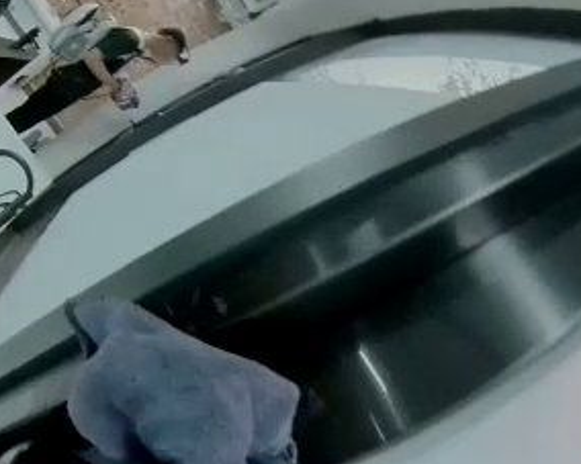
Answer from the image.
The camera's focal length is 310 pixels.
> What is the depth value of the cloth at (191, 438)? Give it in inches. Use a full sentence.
Seen from the camera, the cloth at (191, 438) lies at a depth of 2.9 in.
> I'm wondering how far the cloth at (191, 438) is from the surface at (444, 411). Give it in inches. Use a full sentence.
The Euclidean distance from the surface at (444, 411) to the cloth at (191, 438) measures 4.4 in.
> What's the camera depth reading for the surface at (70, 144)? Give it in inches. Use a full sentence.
Along the camera's viewing axis, the surface at (70, 144) is 90.7 in out.
